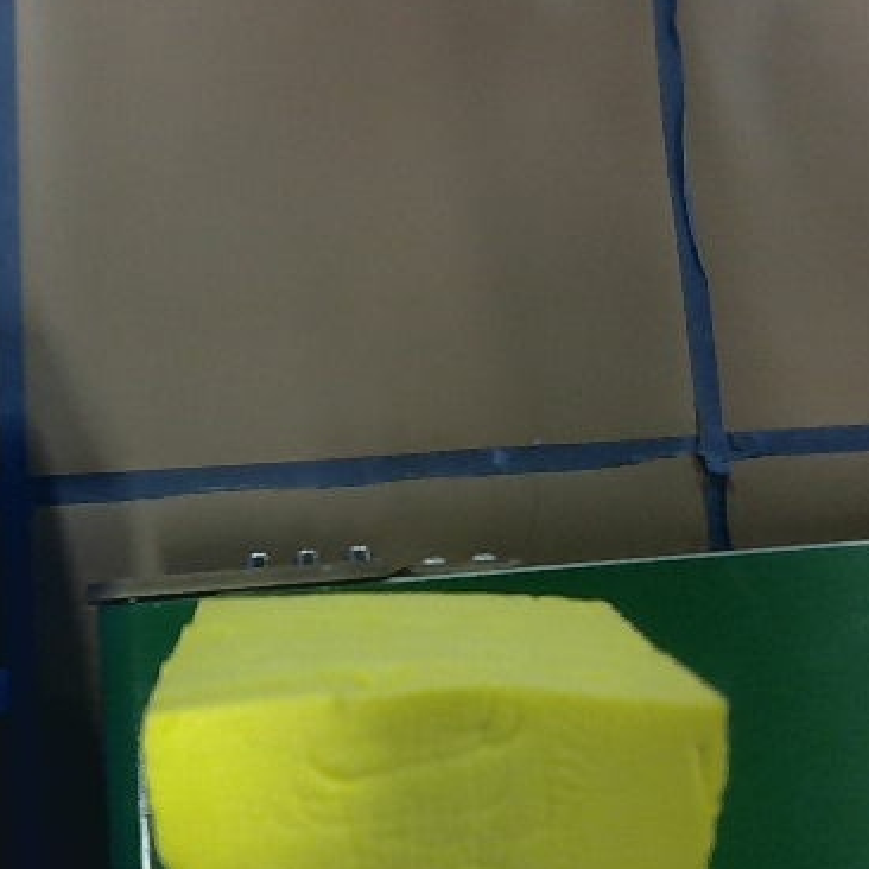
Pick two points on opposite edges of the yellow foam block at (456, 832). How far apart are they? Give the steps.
Actual size ≈ 6.4 cm
Opposite edges: (155, 832), (713, 832)
Size in pixels = 713 − 155 = 558 px
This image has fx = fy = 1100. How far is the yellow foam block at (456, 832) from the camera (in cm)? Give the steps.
Depth = focal length × actual size ÷ size in pixels = 1100 × 6.4 ÷ 558 = 12.6 cm
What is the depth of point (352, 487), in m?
0.369
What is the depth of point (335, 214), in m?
0.381
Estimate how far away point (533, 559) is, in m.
0.371
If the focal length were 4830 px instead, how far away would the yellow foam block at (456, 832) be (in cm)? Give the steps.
Depth = focal length × actual size ÷ size in pixels = 4830 × 6.4 ÷ 558 = 55.4 cm
